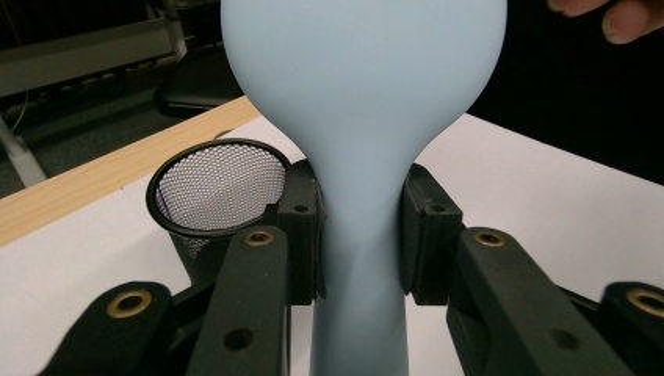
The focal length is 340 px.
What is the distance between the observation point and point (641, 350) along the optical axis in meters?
0.057

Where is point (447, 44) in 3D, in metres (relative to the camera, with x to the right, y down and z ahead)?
(0.028, -0.034, 0.081)

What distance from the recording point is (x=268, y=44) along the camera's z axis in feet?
0.272

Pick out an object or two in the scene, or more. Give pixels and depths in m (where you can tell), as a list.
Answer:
- brush [360, 94]: 0.084 m
- mesh cup [215, 188]

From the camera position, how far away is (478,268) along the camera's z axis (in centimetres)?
6.6

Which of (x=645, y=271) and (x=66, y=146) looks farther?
(x=66, y=146)

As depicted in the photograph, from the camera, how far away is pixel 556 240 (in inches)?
12.46

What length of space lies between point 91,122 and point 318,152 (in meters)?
1.833

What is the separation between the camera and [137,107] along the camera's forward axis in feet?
5.423

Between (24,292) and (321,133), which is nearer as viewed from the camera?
(321,133)

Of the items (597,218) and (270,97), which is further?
(597,218)

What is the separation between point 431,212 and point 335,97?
0.120ft

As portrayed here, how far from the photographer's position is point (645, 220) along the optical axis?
33.9cm

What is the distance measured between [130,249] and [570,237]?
1.315 ft

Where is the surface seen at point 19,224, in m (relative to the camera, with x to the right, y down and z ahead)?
(-0.307, 0.036, 0.331)

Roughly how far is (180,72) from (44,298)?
92.1 centimetres

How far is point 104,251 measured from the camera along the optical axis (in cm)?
28.8

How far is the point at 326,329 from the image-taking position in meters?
0.101
